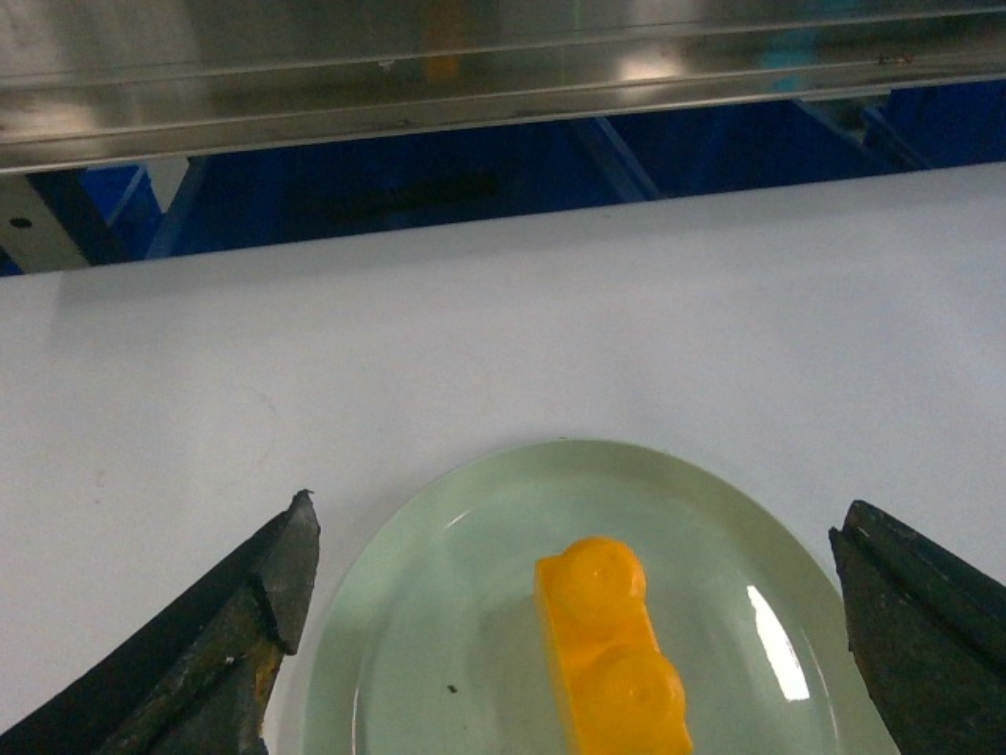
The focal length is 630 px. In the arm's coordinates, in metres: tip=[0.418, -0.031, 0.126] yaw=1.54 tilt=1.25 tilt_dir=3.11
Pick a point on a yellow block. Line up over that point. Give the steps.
Yellow block: pixel (613, 669)
Going straight down, the gripper lands at: (553, 696)
Offset right in the image ≈ 0.016 m
Offset up in the image ≈ 0.004 m
Image right, in the arm's axes = (cos(yaw), sin(yaw)) = (cos(1.54), sin(1.54)) = (0.031, 1.000)
Image up, in the arm's axes = (-sin(yaw), cos(yaw)) = (-1.000, 0.031)
Move = offset right × image right + offset up × image up = 0.016 × (0.031, 1.000) + 0.004 × (-1.000, 0.031) = (-0.004, 0.016) m
Target = tip + move = (0.418, -0.031) + (-0.004, 0.016) = (0.414, -0.015) m
Distance to move = √((-0.004)² + 0.016²) = 0.016 m
Lined up already (within 0.02 m)? 0.016 < 0.02, so yes
